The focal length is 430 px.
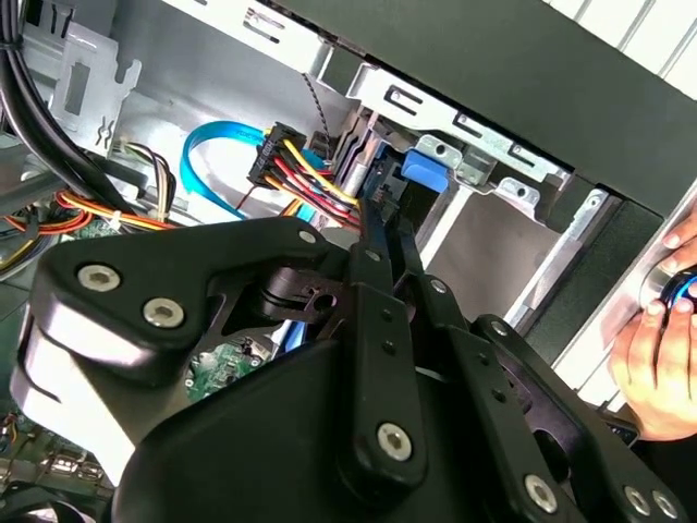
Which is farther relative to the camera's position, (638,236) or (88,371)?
(638,236)

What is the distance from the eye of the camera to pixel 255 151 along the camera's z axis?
0.302 metres

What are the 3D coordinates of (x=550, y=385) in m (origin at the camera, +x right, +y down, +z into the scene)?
(0.049, 0.031, 0.104)

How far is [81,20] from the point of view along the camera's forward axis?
8.82 inches

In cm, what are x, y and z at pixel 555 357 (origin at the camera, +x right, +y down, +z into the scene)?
(8.4, 4.0, 17.3)

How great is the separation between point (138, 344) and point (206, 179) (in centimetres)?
26.2

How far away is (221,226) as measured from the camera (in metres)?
0.099

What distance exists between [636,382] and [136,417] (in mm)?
423

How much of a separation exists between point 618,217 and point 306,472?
14.3cm

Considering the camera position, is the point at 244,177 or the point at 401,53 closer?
the point at 401,53

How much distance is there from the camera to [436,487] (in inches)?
2.73

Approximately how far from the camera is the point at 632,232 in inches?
6.03

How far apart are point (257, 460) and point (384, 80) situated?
4.42 inches

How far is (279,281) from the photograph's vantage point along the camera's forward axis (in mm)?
107

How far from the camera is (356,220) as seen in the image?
0.156m

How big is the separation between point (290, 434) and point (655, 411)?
1.440 ft

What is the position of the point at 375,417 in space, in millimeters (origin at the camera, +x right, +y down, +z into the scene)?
(4, 25, 68)

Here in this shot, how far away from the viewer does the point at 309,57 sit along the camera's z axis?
0.129 meters

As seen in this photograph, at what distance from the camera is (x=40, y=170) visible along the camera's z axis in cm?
24.7

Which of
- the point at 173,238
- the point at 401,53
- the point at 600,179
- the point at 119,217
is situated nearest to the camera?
the point at 173,238

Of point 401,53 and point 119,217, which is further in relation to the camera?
point 119,217

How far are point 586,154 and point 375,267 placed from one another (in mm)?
84

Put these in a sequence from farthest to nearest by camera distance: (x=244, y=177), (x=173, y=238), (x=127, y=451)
(x=244, y=177) > (x=173, y=238) > (x=127, y=451)
